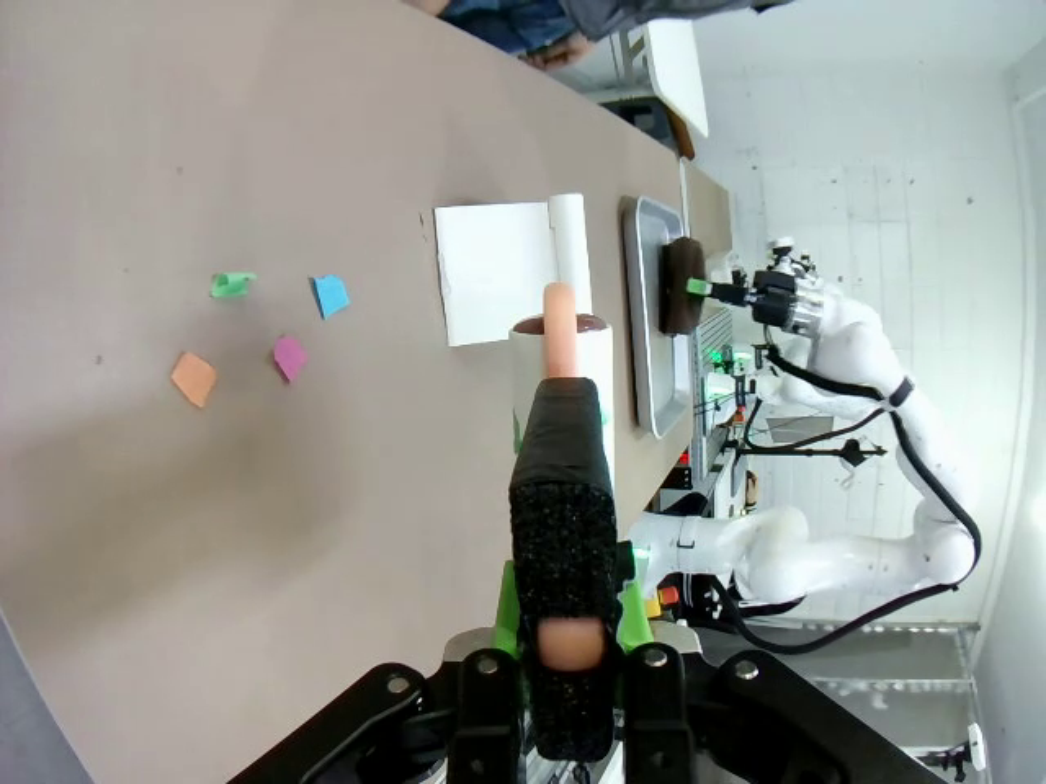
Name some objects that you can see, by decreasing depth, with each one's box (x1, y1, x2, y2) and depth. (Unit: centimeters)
metal tray: [621, 198, 693, 439]; 98.1 cm
white paper sheet: [435, 194, 592, 346]; 42.8 cm
blue sticky note: [312, 274, 350, 318]; 32.5 cm
pink sticky note: [273, 336, 307, 382]; 30.0 cm
green sticky note: [211, 273, 257, 299]; 25.9 cm
orange sticky note: [172, 351, 217, 408]; 24.7 cm

